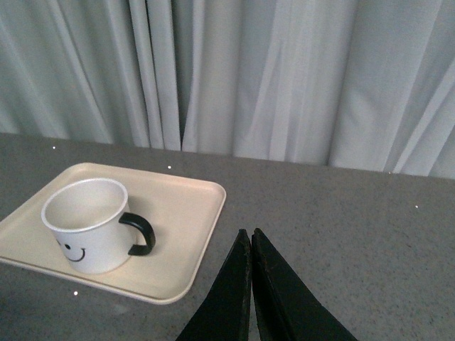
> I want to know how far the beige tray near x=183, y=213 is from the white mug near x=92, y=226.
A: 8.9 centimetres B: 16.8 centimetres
B
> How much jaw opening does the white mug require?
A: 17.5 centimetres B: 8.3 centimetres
B
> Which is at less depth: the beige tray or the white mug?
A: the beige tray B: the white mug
B
